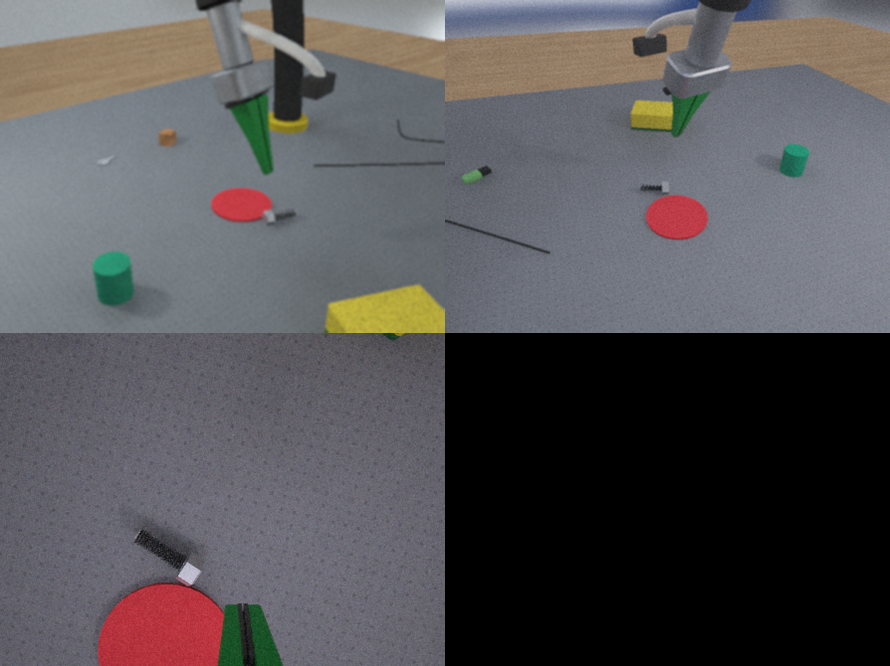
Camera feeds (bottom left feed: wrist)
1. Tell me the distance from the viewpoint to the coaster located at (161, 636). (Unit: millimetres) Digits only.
212
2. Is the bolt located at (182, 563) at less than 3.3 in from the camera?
no
